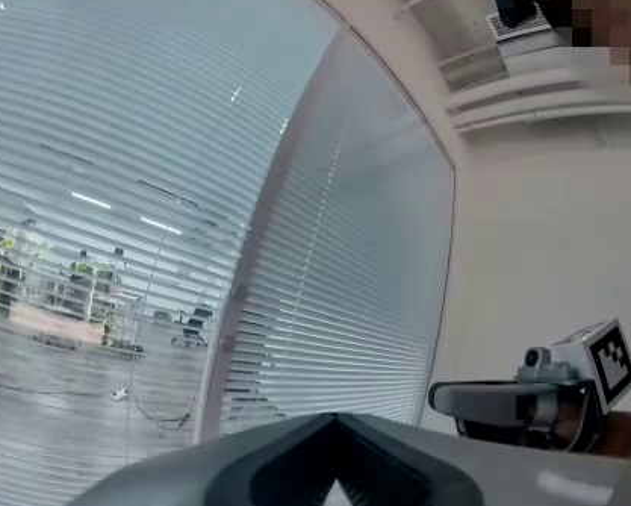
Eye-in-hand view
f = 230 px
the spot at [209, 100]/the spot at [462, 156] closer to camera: The spot at [209, 100].
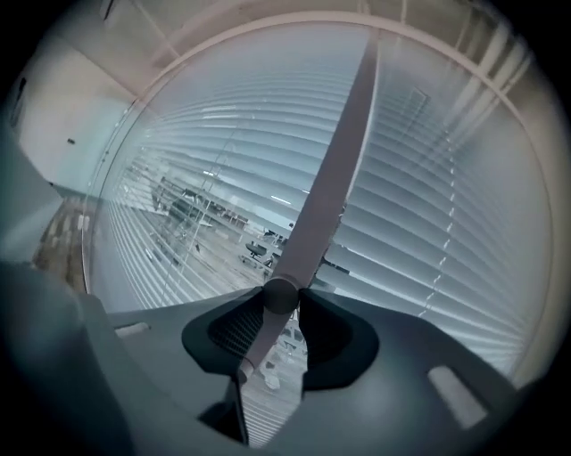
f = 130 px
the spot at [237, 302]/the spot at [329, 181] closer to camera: The spot at [237, 302].
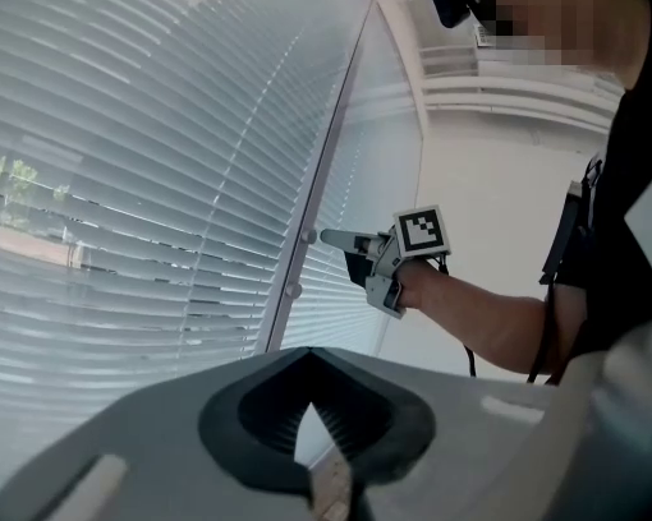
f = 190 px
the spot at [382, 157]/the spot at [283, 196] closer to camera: The spot at [283, 196].
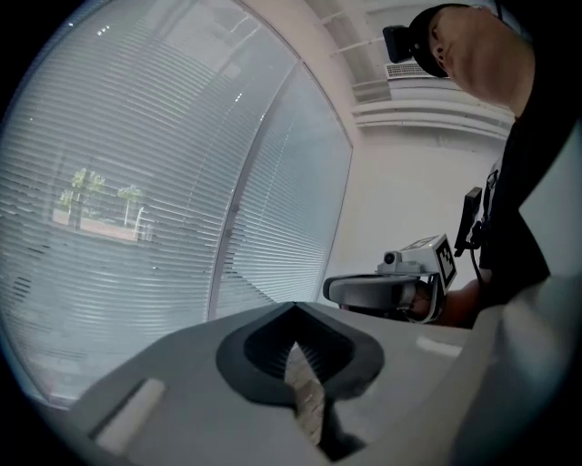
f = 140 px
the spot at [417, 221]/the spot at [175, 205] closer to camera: The spot at [175, 205].
